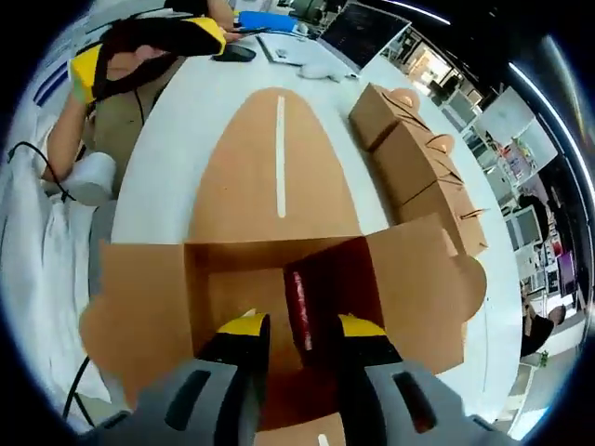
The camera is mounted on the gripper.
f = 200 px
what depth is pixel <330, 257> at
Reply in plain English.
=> That's 13.0 centimeters.
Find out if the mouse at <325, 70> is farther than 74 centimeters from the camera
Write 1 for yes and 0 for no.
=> 0
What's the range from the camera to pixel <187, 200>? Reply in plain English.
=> Looks like 16.6 centimeters.
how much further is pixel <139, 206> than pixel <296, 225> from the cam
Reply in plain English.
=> 4.6 centimeters behind.
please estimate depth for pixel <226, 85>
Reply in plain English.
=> I'd estimate 25.7 centimeters.
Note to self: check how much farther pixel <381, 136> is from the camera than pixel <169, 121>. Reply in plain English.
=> 5.2 centimeters.
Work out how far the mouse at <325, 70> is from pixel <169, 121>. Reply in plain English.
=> ~35.2 centimeters
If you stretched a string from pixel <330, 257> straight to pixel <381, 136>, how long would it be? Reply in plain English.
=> Around 21.4 centimeters, point to point.
